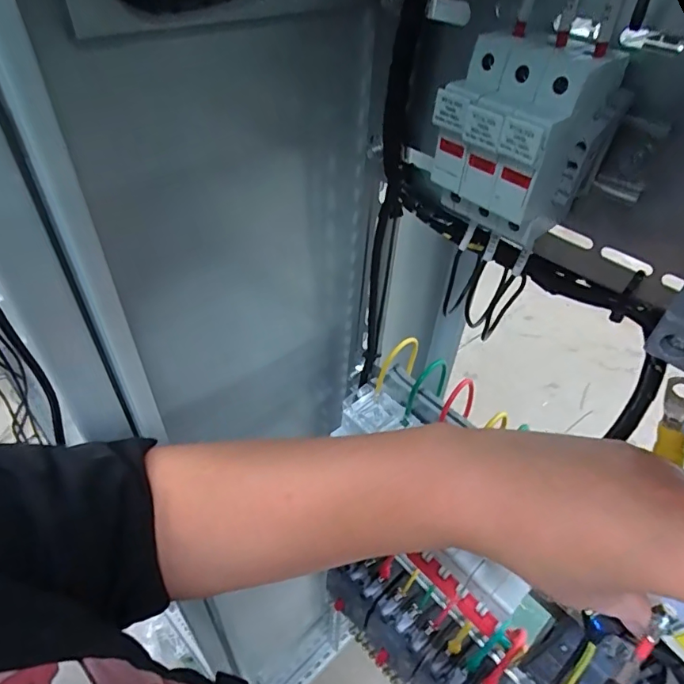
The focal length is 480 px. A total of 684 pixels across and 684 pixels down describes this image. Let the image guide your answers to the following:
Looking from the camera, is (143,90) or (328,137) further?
(328,137)

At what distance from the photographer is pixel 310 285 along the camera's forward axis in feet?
1.50

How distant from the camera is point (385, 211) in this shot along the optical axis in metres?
0.34

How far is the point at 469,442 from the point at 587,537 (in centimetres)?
5.7

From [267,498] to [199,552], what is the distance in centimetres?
4.7

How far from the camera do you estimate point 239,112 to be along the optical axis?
0.30 m

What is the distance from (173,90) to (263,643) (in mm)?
917

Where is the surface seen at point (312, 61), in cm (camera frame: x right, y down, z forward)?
(-1.8, -17.2, 29.3)

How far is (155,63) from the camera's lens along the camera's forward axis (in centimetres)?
22.7

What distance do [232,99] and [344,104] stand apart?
82 millimetres

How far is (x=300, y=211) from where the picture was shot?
401 millimetres

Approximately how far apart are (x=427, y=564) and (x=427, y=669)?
0.850ft

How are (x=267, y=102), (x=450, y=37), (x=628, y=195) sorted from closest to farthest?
(x=628, y=195) < (x=450, y=37) < (x=267, y=102)

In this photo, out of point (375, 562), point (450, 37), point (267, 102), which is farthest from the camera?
point (375, 562)

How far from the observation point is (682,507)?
7.43 inches

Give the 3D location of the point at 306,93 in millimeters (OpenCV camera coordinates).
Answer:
(-23, -163, 313)

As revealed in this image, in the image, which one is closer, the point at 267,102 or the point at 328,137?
the point at 267,102

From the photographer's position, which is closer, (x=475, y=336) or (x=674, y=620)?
(x=674, y=620)

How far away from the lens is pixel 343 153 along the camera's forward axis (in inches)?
14.29

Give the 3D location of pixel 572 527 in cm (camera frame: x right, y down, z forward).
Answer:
(9.1, 7.3, 18.9)

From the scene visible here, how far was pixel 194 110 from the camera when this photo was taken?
280mm

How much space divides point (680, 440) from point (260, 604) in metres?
0.78

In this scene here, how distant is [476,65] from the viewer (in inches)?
8.34
